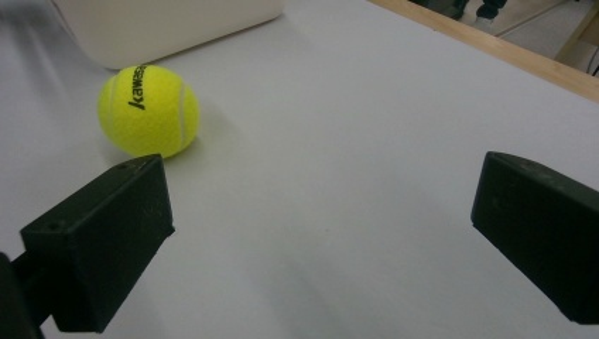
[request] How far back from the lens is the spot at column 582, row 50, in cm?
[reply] 141.4 centimetres or so.
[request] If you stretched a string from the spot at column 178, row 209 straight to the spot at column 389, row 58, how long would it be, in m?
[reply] About 0.278 metres.
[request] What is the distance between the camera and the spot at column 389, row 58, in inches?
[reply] It's about 13.8 inches away.
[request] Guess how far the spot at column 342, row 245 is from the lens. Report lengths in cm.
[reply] 19.6 centimetres.
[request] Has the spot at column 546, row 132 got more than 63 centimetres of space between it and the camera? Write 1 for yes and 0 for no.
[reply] 0
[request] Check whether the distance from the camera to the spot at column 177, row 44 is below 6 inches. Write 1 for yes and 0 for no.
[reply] 0
